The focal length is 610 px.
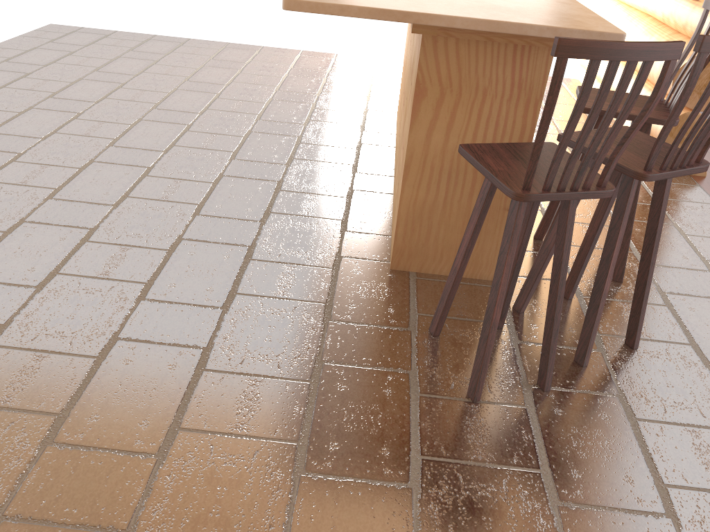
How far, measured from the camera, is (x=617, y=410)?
234 centimetres

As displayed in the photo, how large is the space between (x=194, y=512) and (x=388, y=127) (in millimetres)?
3631

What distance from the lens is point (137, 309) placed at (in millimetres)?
2614

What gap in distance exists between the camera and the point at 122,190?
355 centimetres

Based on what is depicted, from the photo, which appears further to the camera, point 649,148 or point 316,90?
point 316,90

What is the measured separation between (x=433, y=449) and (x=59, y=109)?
3946mm

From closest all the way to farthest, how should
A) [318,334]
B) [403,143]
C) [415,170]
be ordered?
[318,334]
[415,170]
[403,143]

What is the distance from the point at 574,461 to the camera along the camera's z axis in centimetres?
210

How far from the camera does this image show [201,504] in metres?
1.84

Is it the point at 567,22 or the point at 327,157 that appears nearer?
the point at 567,22

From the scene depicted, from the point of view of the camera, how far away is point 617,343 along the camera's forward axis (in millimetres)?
2702

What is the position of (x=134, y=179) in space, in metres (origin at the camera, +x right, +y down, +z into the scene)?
(-1.32, -0.52, 3.68)

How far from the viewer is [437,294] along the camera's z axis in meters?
2.91

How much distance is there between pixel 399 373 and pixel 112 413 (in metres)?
1.05

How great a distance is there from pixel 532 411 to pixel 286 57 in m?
5.22

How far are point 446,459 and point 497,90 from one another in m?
1.50

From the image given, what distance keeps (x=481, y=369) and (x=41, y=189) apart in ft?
8.75

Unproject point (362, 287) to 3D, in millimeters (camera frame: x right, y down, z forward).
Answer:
(34, 100, 2906)

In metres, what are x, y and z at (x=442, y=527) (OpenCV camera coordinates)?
(0.26, 0.78, 1.84)

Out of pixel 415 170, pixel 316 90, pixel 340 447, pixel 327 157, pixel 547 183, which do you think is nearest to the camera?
pixel 547 183

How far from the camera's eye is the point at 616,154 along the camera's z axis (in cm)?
190

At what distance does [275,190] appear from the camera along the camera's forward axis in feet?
12.2

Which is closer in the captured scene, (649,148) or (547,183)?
(547,183)
